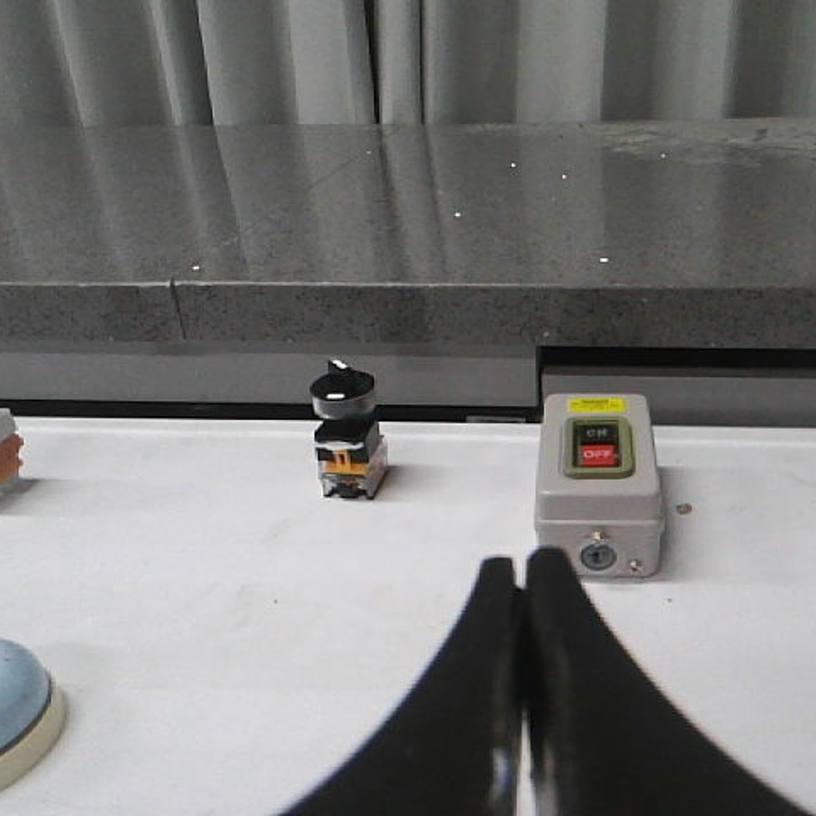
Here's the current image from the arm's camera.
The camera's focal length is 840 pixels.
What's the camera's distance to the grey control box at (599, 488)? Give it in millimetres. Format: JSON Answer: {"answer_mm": 379}
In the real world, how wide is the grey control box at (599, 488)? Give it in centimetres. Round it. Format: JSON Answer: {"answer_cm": 5}
